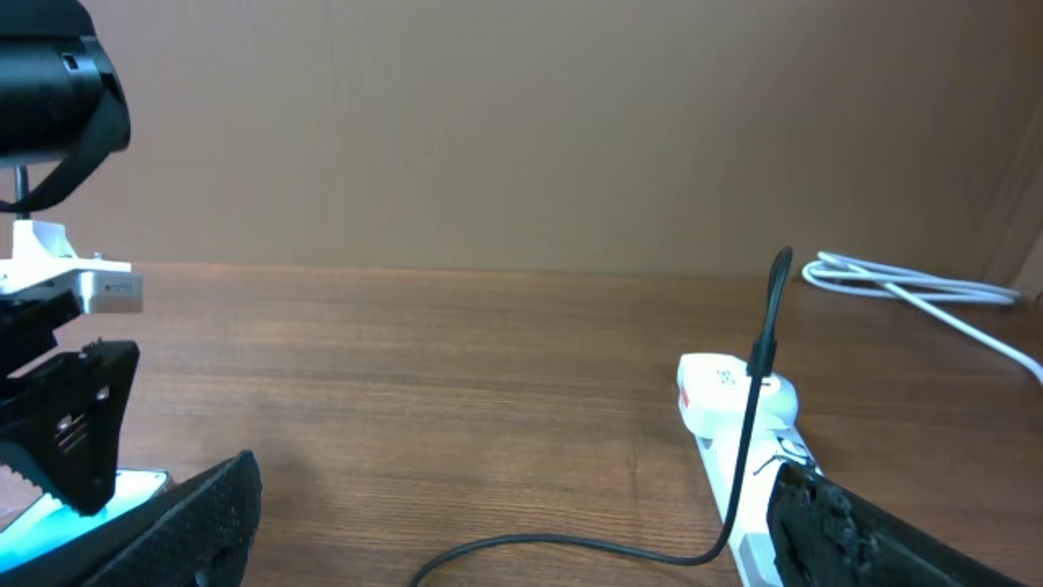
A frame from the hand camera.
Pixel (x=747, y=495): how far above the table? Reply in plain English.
It's 1.0 inches up.
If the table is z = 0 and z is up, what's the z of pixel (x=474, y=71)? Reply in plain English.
Its height is 8.8 inches.
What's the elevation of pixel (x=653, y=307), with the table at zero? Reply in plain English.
It's 0.0 inches up.
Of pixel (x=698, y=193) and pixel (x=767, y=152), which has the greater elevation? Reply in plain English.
It's pixel (x=767, y=152).
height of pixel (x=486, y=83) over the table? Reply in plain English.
It's 8.4 inches up.
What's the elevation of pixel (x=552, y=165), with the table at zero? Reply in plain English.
It's 5.1 inches up.
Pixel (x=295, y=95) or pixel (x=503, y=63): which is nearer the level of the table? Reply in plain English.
It's pixel (x=295, y=95).
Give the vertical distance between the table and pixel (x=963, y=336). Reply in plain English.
Its height is 0.0 inches.
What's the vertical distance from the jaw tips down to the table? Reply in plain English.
The tips are 7.3 inches up.
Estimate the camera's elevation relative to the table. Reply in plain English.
It's 10.1 inches up.
